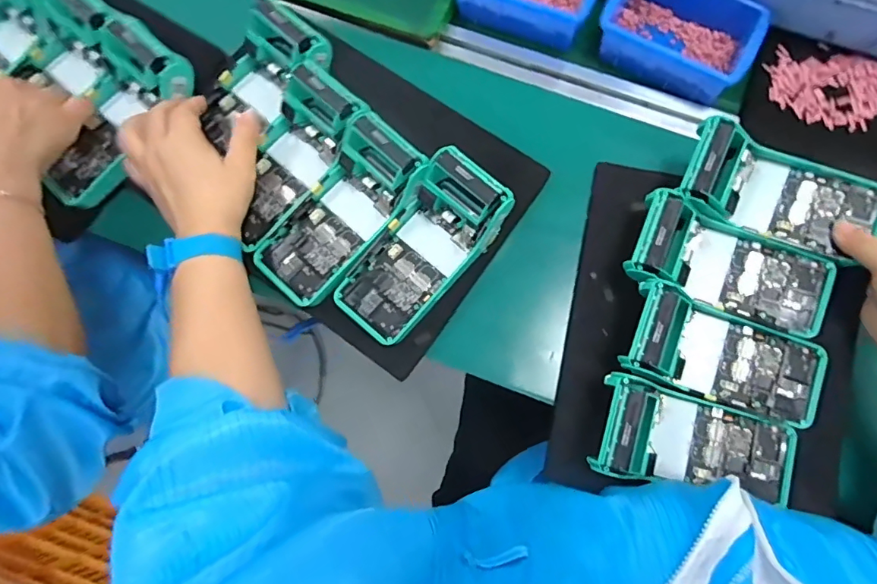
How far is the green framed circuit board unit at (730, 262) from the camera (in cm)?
41.8
